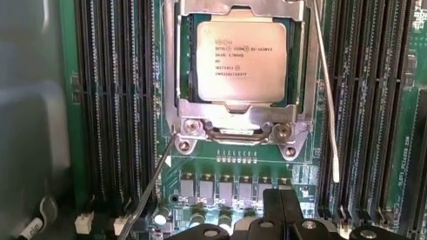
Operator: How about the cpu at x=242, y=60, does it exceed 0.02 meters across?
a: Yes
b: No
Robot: a
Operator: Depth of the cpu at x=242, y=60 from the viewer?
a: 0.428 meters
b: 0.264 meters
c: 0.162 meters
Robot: c
